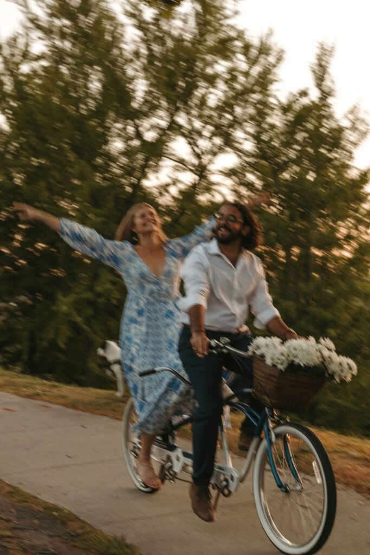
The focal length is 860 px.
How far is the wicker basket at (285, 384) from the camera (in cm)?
434.4
